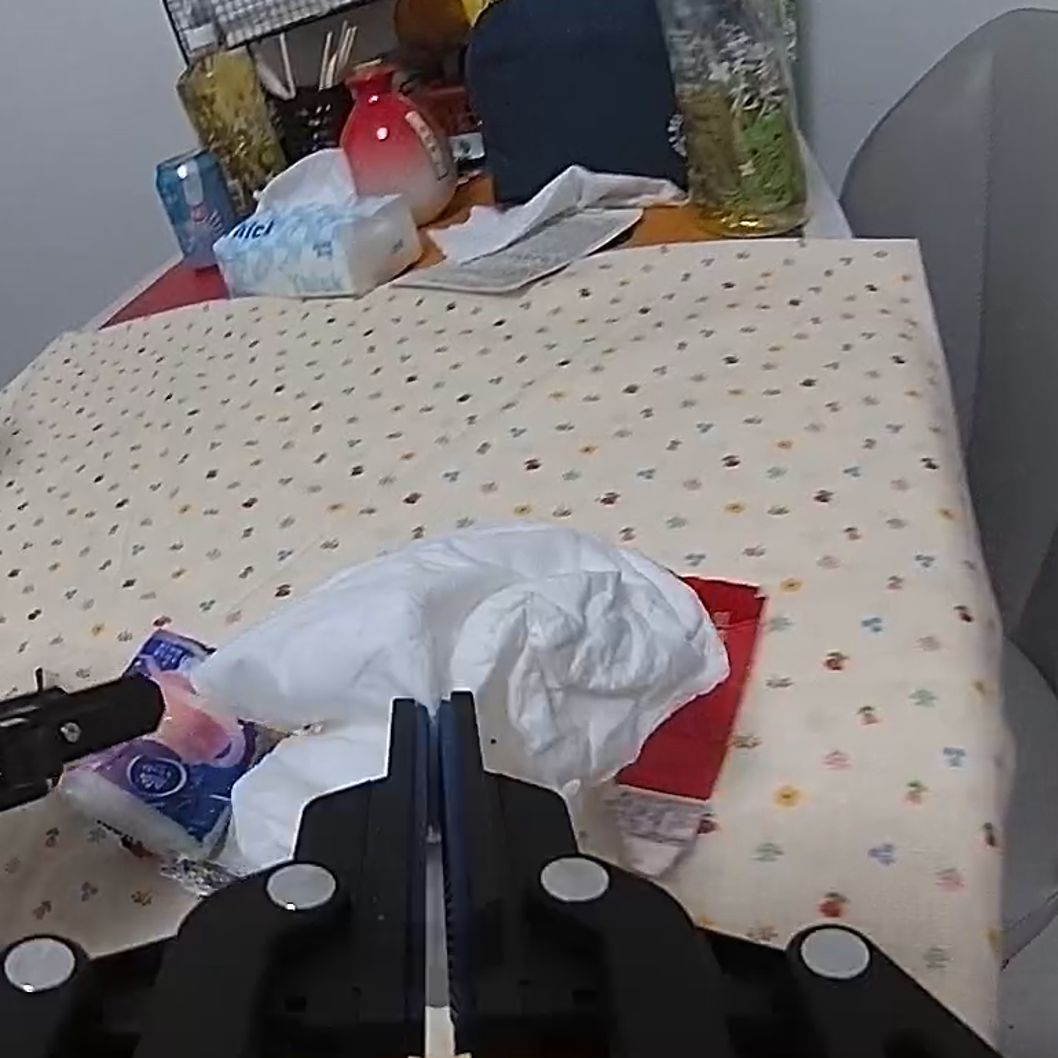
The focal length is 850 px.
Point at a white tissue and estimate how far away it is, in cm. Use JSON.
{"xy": [575, 647], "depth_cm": 14.6}
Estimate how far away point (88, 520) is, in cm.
45.1
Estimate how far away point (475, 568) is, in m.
0.154
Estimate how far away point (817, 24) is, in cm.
75.7
